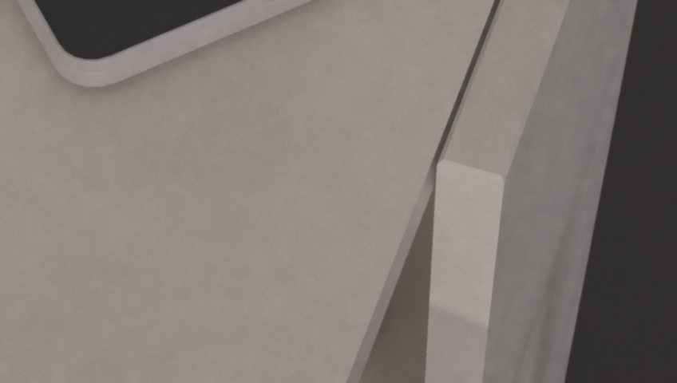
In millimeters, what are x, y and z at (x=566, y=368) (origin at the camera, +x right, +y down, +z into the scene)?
(100, 77, 798)

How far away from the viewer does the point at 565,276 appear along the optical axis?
62.3cm

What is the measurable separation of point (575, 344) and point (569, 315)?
4.94 inches

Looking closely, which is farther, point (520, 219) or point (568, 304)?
point (568, 304)

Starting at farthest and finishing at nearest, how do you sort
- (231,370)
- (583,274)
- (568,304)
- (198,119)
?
(583,274) > (568,304) > (198,119) > (231,370)

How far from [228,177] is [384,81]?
0.129 feet

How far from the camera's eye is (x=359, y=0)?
38.7 cm

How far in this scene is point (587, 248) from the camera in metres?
0.702

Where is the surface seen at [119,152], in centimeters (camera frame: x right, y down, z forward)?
(-4.4, -0.8, 36.6)

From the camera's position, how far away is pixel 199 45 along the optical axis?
37.8 centimetres

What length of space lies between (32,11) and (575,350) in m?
0.497

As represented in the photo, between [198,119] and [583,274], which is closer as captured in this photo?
[198,119]

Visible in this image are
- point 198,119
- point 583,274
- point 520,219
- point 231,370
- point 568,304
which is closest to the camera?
point 231,370

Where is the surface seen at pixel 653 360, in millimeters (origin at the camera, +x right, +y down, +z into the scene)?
(143, 77, 828)

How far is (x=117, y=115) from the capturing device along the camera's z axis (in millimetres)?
371

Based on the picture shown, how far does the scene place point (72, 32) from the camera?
37.3 cm

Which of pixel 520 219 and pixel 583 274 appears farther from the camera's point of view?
pixel 583 274

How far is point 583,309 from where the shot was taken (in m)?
0.843

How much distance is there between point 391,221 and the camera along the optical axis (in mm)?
356

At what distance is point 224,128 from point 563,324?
1.116 ft

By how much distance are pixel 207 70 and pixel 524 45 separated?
6.6cm

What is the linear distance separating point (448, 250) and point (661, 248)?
1.604ft

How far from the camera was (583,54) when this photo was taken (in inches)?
17.90
